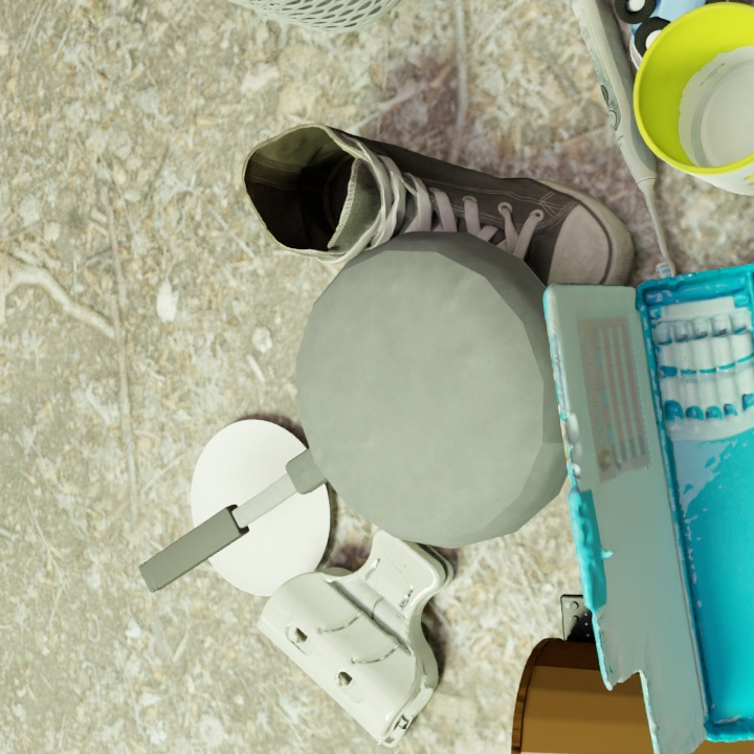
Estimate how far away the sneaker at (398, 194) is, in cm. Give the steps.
Opposite edges: (242, 169), (633, 268)
True size across the line of sight ≈ 24.8 cm
Size in the image = √((633 - 242)² + (268 - 169)²) = 403 px
Focal length ≈ 960 px
Depth = focal length × true size / size in the image = 960 × 24.8 / 403 = 59.1 cm
